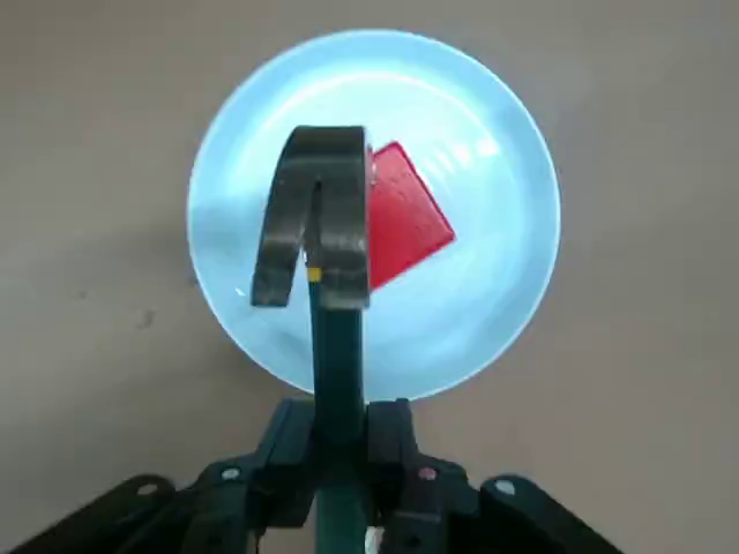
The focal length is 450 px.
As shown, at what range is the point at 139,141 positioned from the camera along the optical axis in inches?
9.16

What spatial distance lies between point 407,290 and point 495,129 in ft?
0.315

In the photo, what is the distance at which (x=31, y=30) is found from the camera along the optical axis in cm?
22.2

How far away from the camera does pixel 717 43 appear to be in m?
0.230

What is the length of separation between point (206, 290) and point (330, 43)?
136 millimetres

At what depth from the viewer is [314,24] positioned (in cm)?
22.4

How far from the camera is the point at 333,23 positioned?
22.5 cm

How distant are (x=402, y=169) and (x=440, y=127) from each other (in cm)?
5.7

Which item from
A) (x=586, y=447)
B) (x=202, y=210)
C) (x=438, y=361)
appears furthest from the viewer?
(x=586, y=447)

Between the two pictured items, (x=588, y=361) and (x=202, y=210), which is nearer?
(x=202, y=210)

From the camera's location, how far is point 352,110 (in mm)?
229

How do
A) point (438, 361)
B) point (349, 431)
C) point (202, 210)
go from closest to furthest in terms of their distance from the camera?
point (349, 431)
point (202, 210)
point (438, 361)

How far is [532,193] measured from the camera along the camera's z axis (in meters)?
0.233

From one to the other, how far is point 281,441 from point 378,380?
0.135 m

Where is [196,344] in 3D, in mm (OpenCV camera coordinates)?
(-100, 36, 252)

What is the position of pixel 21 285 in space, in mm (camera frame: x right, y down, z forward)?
(-195, 2, 245)

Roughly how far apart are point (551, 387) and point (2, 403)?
319 mm

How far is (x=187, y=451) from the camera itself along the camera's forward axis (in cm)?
26.4

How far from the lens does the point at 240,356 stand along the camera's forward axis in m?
0.254

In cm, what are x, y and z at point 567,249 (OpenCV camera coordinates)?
(10.8, -1.8, 24.7)

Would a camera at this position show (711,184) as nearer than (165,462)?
Yes

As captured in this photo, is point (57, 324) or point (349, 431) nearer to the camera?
point (349, 431)

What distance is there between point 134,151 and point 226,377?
13.3 cm
